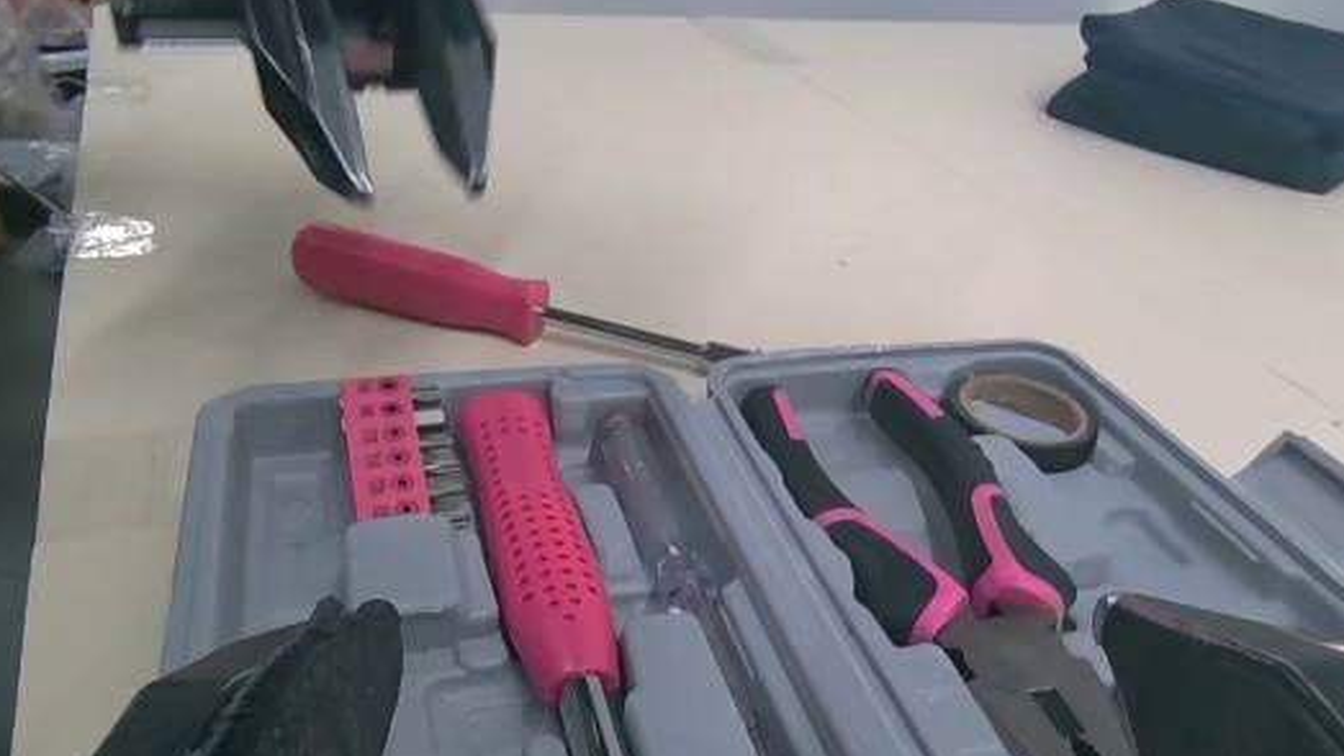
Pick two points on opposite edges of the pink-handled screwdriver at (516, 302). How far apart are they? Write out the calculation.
Actual span ≈ 2.0 cm
Edge pixels: (507, 337), (523, 277)
Span in pixels = sqrt((523 - 507)^2 + (337 - 277)^2) = 62 px
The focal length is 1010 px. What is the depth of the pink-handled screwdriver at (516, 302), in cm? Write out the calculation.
Depth = focal length * actual span / span in pixels = 1010 * 2.0 / 62 = 32.6 cm
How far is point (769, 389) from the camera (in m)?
0.272
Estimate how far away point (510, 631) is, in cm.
20.1
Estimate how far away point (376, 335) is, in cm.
31.9
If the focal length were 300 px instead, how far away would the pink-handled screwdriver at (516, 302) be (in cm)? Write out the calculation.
Depth = focal length * actual span / span in pixels = 300 * 2.0 / 62 = 9.7 cm
